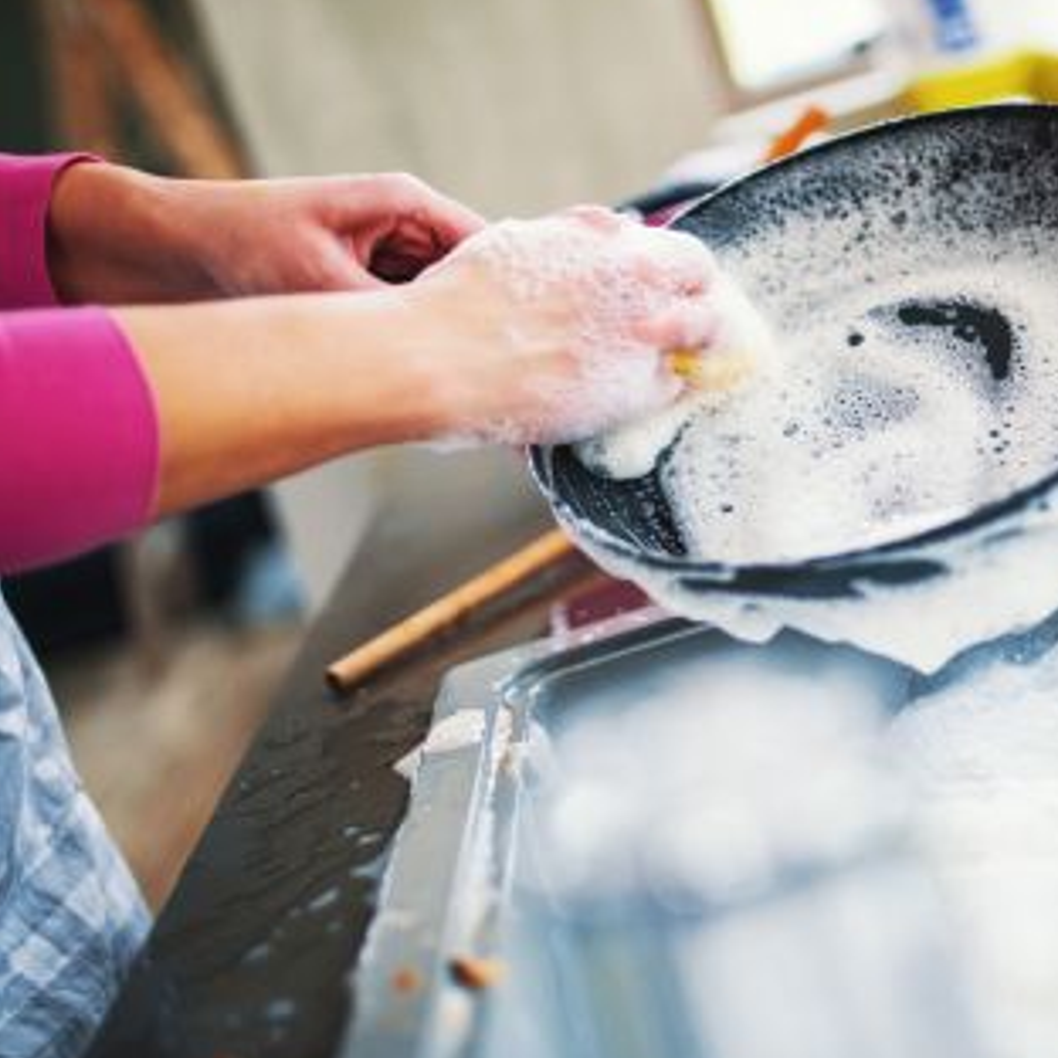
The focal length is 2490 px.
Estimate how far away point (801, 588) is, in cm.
74.7
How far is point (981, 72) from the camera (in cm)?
152.9
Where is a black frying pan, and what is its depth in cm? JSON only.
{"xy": [974, 208], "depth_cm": 90.0}
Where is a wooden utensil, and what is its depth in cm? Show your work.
Pixel: (449, 608)
Endpoints: (330, 683), (567, 537)
Size in pixels = √((567 − 330)² + (683 − 537)²) = 278 px
Real size ≈ 12.2 cm
Depth = focal length × real size / size in pixels = 2490 × 12.2 / 278 = 109.3 cm
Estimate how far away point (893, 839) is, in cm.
87.0
